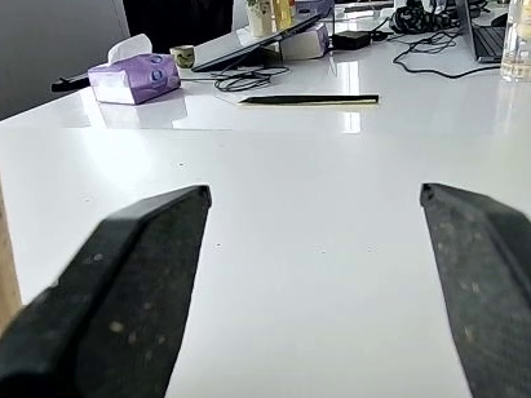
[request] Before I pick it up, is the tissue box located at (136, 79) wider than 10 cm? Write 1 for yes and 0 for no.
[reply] 0
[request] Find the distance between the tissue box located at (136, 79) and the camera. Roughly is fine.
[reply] 26 in
